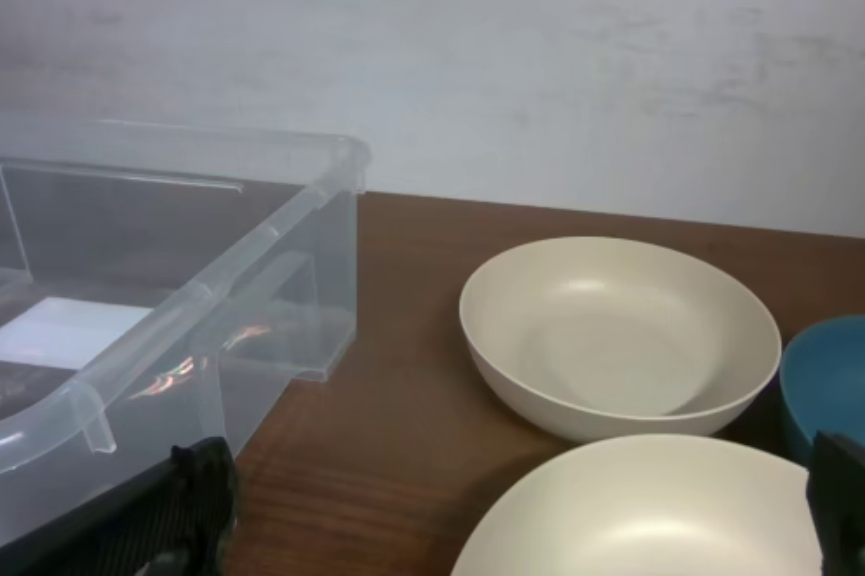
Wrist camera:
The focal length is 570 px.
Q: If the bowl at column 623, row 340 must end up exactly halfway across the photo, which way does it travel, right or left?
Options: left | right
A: left
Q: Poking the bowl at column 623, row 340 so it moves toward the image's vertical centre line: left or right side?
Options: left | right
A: right
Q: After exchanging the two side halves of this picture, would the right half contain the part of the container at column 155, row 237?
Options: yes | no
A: yes
